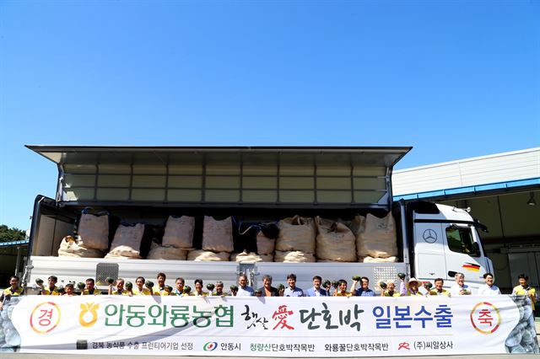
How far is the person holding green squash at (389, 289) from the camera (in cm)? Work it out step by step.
Endpoints: (380, 294), (400, 294)
Real size ~ 33.4 cm
Size in the image = 400 - 380 = 20 px
Focal length ~ 430 px
Depth = focal length * real size / size in the image = 430 * 33.4 / 20 = 718.1 cm
